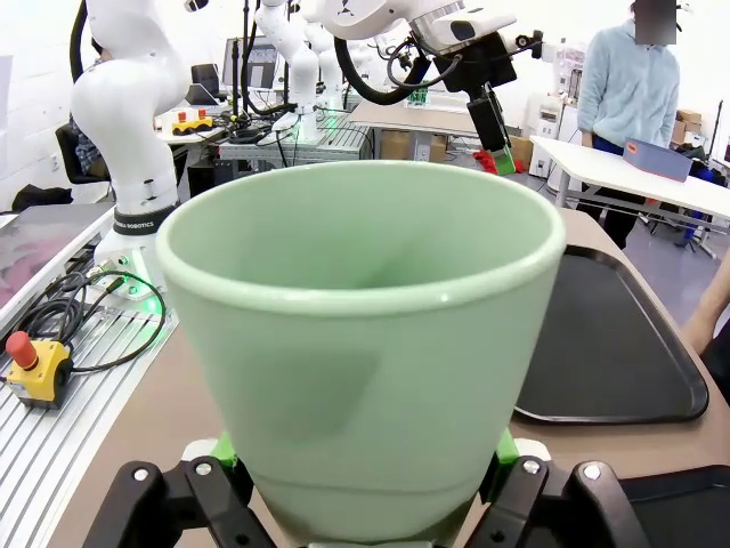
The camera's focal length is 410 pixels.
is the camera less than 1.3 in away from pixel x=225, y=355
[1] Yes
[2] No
[2] No
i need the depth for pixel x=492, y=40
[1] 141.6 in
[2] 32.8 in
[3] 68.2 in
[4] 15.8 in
[4] 15.8 in
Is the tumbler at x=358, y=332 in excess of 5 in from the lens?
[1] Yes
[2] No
[2] No
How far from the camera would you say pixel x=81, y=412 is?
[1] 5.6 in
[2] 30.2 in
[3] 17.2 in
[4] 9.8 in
[3] 17.2 in
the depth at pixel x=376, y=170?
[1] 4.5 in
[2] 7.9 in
[1] 4.5 in
